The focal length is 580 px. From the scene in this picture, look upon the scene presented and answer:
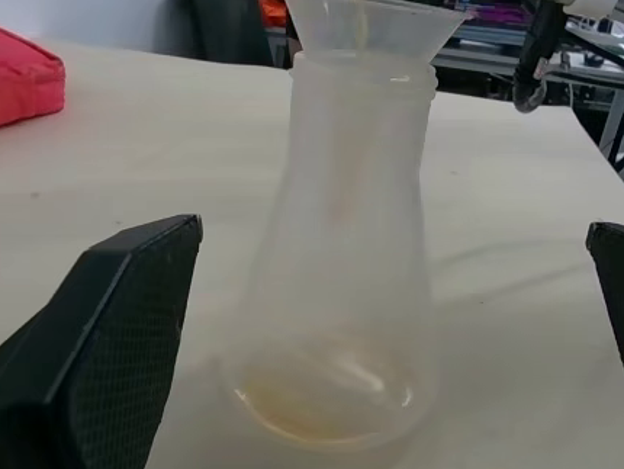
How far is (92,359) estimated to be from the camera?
0.064 m

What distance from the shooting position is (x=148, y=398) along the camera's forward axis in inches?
3.03

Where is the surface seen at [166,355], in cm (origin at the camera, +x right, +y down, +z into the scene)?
(-2.0, 1.7, 8.4)

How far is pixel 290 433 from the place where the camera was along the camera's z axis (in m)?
0.211

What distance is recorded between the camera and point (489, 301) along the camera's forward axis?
0.299m

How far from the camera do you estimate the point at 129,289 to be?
2.81 inches

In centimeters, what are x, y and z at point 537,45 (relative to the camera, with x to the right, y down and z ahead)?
(10.6, -8.9, 25.8)

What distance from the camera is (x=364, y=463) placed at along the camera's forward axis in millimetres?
203

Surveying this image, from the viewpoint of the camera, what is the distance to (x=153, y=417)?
0.264 feet

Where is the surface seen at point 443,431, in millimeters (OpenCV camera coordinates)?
(50, 75, 219)

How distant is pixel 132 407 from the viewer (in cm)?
7.2

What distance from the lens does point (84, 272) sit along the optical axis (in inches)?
2.96
